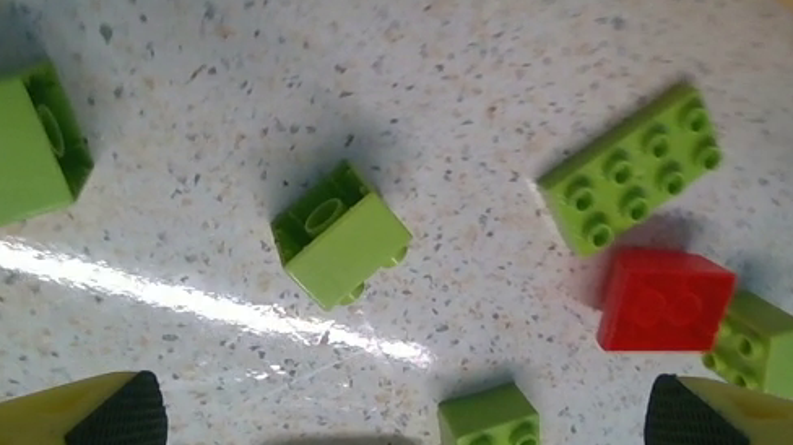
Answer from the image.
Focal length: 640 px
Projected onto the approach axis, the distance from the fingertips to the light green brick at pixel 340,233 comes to 7.4 centimeters.
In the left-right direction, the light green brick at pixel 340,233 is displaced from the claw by 1.7 centimeters to the left.
